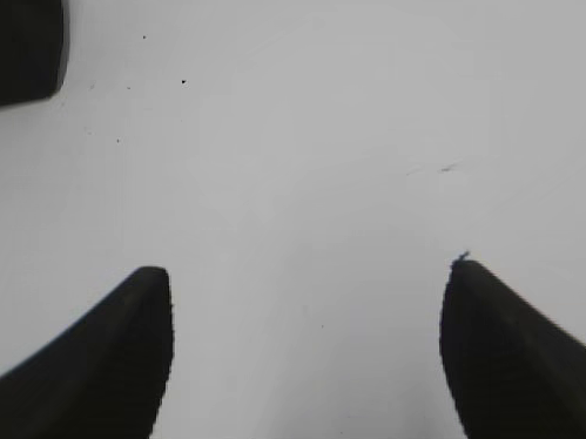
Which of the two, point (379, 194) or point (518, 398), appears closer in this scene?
point (518, 398)

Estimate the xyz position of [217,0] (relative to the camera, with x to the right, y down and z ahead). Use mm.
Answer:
(-64, -185, 483)

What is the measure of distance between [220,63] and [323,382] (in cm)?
25.5

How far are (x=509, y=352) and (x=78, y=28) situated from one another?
1.550ft

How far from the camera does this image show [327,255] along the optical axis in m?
0.357

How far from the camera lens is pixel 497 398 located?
0.308 feet

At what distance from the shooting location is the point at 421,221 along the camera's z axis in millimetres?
364

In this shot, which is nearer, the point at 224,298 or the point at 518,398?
the point at 518,398

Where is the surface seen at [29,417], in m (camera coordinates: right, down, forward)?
(-0.031, 0.023, 0.071)

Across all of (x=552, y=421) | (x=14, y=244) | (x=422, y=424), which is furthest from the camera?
(x=14, y=244)

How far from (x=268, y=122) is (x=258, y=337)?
0.158m

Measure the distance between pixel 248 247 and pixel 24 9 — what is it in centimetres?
23.2

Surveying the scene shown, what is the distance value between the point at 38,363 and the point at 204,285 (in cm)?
26.9

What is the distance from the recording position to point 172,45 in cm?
45.9

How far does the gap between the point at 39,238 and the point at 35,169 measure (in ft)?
0.187

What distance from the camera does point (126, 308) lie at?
9.9 cm

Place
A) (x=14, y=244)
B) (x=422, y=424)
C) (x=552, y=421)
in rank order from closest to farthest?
(x=552, y=421), (x=422, y=424), (x=14, y=244)

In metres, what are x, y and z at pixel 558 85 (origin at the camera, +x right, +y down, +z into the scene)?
(0.195, -0.099, 0.414)

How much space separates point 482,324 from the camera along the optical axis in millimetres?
98

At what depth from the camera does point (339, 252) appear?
357 millimetres

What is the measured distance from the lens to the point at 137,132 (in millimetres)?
415

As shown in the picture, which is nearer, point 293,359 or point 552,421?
point 552,421

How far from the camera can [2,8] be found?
1.258 feet
